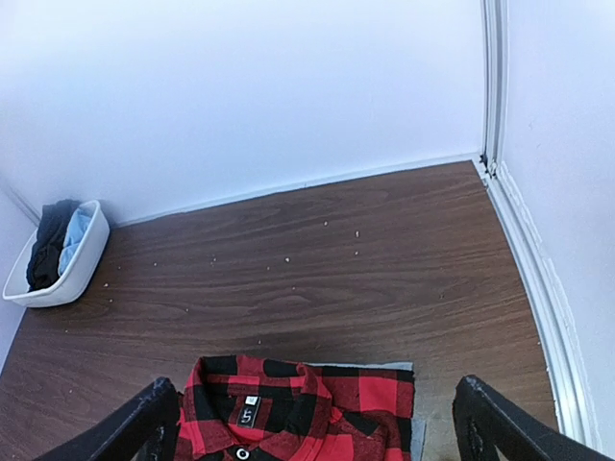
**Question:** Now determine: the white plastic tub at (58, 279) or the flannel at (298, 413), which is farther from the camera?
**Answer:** white plastic tub

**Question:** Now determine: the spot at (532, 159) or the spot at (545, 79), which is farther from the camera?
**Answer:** spot at (532, 159)

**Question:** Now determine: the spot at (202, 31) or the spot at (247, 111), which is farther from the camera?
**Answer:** spot at (247, 111)

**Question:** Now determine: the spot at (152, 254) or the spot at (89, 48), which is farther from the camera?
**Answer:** spot at (152, 254)

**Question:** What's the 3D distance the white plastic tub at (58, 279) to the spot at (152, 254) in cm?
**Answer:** 23.1

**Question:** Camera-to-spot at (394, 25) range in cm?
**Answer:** 40.3

